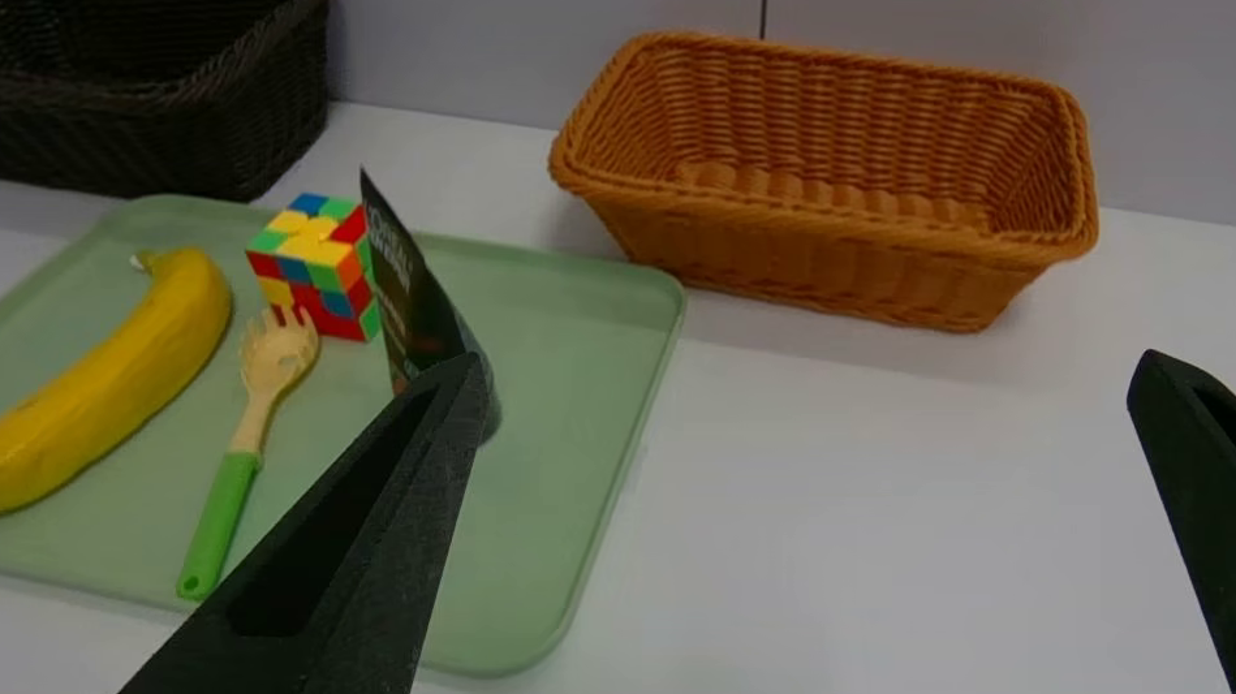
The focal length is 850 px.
- After applying np.flipud to the image, which would appear lower, the yellow banana or the multicoloured puzzle cube at <311, 255>?
- the multicoloured puzzle cube
- Which side of the multicoloured puzzle cube at <311, 255>, left or right from the camera's view, can a gripper come in from sideways with no risk of bumping the yellow banana?
- right
- In a list sorted by increasing x-coordinate, would an object exactly at the image centre come after or before the yellow banana?
- after
